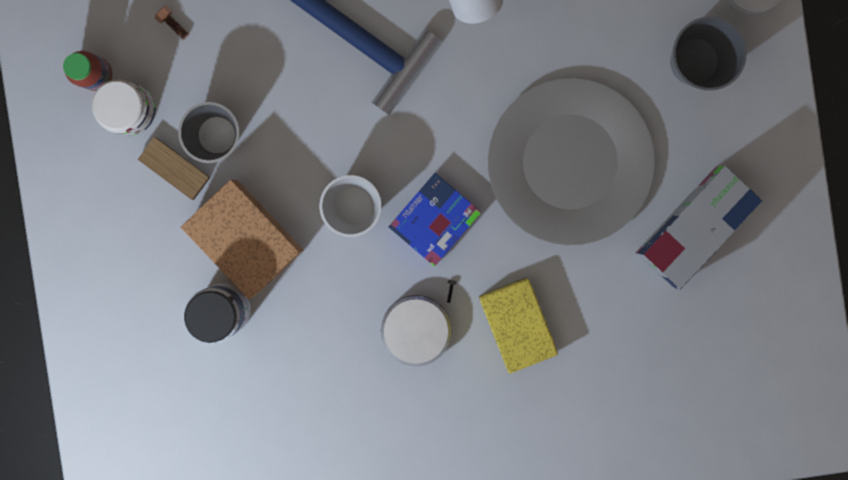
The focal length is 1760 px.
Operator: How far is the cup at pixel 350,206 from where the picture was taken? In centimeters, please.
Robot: 214 cm.
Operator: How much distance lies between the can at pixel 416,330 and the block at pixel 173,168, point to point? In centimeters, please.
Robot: 35 cm.
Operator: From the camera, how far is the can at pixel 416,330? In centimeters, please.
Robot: 211 cm.
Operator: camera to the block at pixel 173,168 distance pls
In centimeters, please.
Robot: 212 cm.
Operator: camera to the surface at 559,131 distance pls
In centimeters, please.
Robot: 214 cm.
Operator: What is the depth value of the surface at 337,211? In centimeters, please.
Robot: 214 cm.
